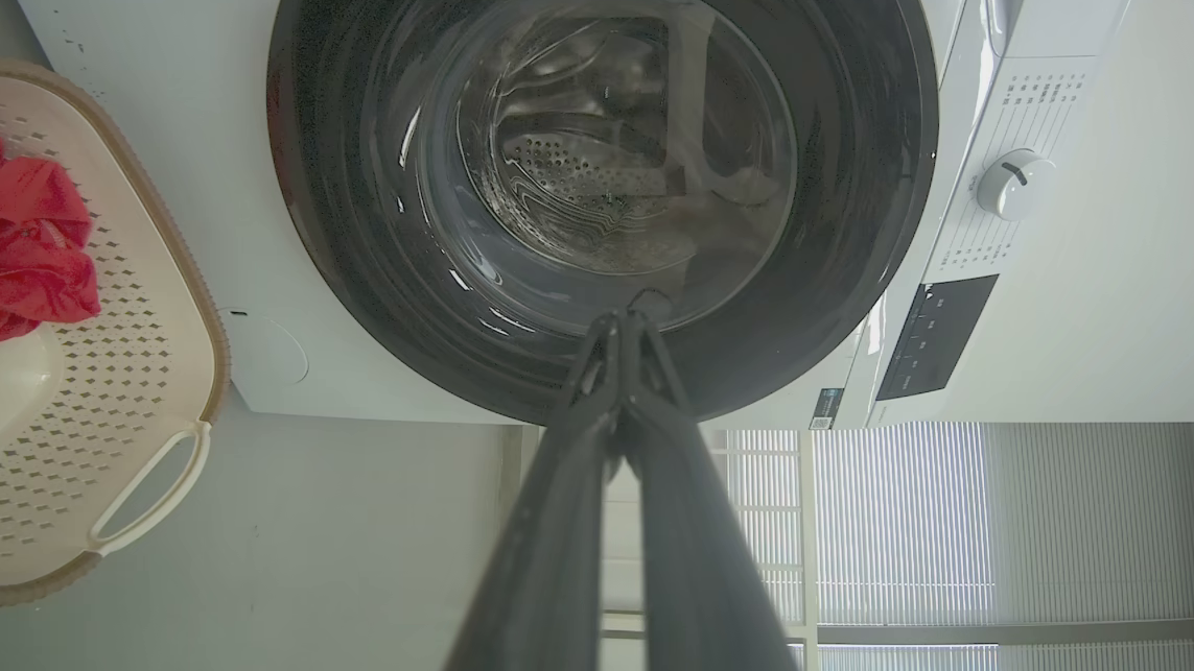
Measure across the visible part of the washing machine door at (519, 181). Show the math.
True span ≈ 49.3 cm
Edge pixels: (280, 181), (929, 181)
Span in the image = 929 - 280 = 649 px
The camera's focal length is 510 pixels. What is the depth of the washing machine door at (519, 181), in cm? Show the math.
Distance = focal length * true span / span in the image = 510 * 49.3 / 649 = 38.7 cm
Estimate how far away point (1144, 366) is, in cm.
57.6
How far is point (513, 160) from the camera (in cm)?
47.1
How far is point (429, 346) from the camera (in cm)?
48.2
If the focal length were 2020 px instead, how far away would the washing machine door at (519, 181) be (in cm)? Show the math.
Distance = focal length * true span / span in the image = 2020 * 49.3 / 649 = 153.4 cm
